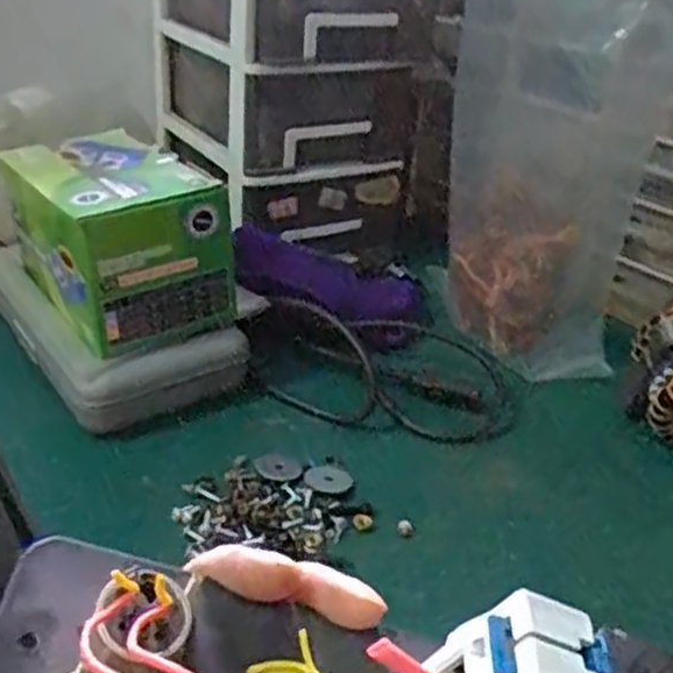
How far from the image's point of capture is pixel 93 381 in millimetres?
495

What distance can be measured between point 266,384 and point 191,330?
0.070m

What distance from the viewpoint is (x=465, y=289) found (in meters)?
0.674

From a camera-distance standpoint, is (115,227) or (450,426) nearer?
(115,227)

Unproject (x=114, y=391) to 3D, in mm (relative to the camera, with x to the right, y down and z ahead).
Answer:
(-142, 35, 507)

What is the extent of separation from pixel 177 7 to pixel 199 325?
1.483 ft

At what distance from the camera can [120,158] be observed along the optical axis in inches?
21.61

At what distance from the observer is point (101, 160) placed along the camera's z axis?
540mm

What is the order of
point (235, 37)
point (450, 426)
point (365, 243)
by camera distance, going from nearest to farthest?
point (450, 426) < point (235, 37) < point (365, 243)

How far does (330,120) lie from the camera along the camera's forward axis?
0.701 metres

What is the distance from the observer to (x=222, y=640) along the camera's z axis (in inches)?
7.57

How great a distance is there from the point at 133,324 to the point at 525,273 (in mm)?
320

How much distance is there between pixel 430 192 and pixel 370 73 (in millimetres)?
147

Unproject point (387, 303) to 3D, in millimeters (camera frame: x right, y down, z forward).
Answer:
(43, -29, 684)

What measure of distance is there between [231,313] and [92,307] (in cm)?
9.6

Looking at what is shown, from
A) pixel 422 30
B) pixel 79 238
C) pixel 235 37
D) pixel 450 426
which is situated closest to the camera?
pixel 79 238

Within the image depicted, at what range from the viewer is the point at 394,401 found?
56.9cm

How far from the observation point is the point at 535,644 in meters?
0.143

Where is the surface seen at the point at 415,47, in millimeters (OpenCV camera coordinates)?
(71, -261, 708)

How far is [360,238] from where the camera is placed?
30.28 inches

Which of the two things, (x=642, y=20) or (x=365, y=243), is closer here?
(x=642, y=20)

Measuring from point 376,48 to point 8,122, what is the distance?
31.3 cm

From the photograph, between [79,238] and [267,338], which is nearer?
[79,238]
